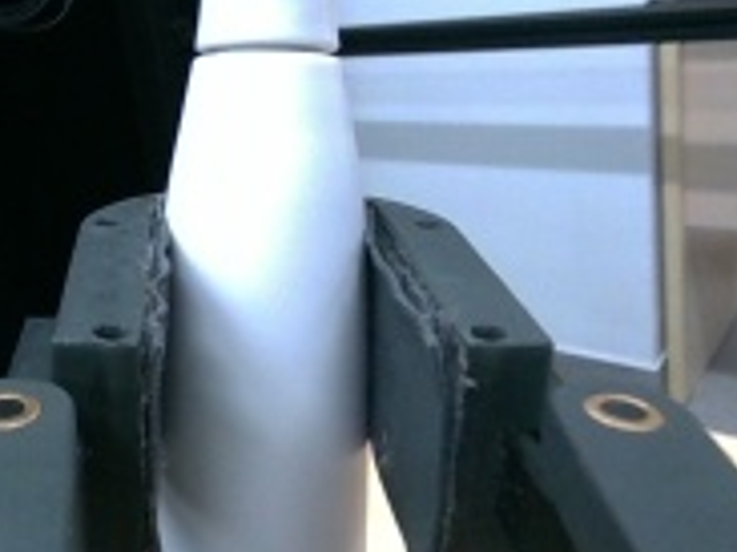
Tell me if the spot at column 674, row 94 is beyond 2m from the camera.
[A] Yes
[B] No
Answer:
B
Tell me if the spot at column 227, row 66 is beyond 0.04m from the camera.
[A] Yes
[B] No
Answer:
A
Tell me if the spot at column 622, row 211 is beyond 0.77m from the camera.
[A] No
[B] Yes
Answer:
B
Tell me if the spot at column 54, row 243 is beyond 2.2m from the camera.
[A] Yes
[B] No
Answer:
B
Tell me if the spot at column 106, row 421 is beyond 0.1m from the camera.
[A] No
[B] Yes
Answer:
A
Tell me if the spot at column 654, row 62 is beyond 0.6m from the camera.
[A] No
[B] Yes
Answer:
B
I want to know how far the spot at column 227, row 227 is from the camera.
[A] 0.14m
[B] 0.09m
Answer:
B
